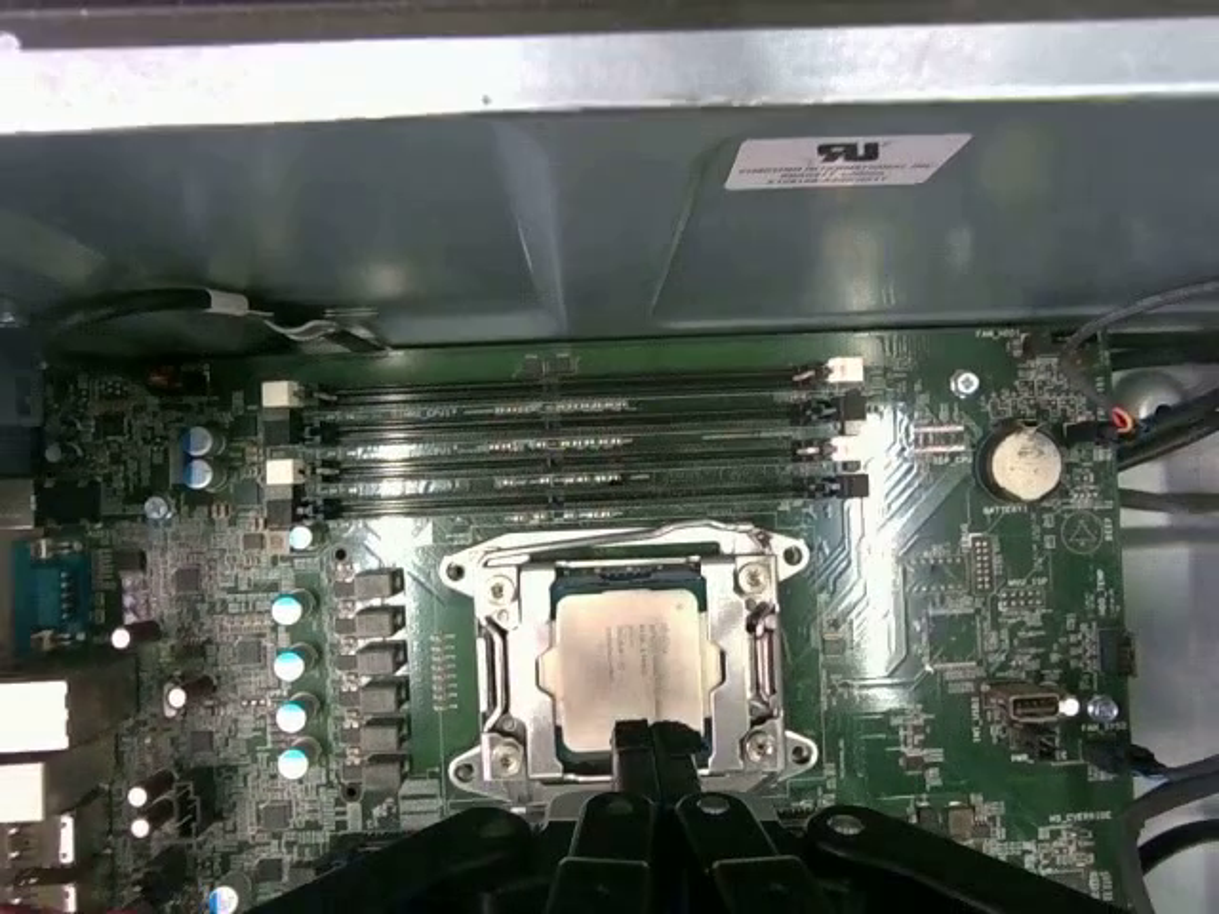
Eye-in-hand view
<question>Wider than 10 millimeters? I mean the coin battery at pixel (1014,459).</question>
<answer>yes</answer>
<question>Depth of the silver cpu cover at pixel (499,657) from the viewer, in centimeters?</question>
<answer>I'd say 20.6 centimeters.</answer>
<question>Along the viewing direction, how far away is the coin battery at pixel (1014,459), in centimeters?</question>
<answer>About 20.9 centimeters from the camera.</answer>
